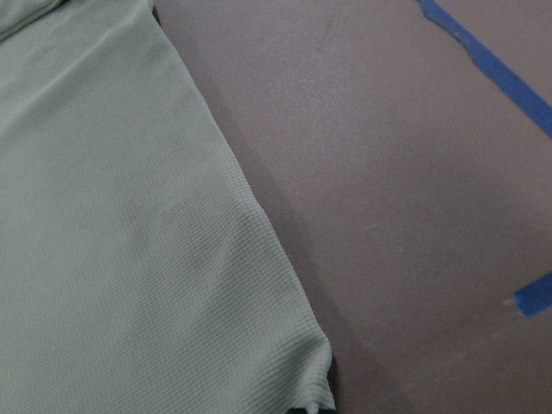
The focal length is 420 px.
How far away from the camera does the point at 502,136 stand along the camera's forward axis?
7.24 inches

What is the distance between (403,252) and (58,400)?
172mm

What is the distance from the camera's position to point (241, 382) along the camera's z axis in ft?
0.557

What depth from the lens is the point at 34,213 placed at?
9.86 inches

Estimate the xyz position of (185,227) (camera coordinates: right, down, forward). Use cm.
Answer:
(-4.6, 1.0, 21.2)

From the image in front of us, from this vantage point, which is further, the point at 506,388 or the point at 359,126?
the point at 359,126

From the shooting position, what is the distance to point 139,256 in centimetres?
21.4

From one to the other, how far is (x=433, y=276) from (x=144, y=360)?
0.132m

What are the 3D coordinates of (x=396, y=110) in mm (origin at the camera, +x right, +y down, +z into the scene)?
(59, -47, 205)

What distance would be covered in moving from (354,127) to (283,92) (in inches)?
1.88

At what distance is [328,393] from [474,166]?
113mm

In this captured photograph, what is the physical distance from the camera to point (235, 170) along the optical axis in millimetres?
215

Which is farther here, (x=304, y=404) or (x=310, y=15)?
(x=310, y=15)

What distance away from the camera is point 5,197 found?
263 mm

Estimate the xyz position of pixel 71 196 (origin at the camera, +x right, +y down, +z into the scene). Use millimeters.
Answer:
(-120, -6, 246)

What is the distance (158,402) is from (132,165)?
0.419ft

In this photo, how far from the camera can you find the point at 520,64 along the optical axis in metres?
0.195

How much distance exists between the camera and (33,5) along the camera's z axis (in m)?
0.330

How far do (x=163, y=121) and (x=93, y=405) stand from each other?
0.152 m

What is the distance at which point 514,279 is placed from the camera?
0.161 m

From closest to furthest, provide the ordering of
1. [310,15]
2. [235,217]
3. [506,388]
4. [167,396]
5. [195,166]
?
[506,388] → [167,396] → [235,217] → [195,166] → [310,15]

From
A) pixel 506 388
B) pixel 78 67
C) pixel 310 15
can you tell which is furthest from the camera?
pixel 78 67

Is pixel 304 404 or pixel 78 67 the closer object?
pixel 304 404
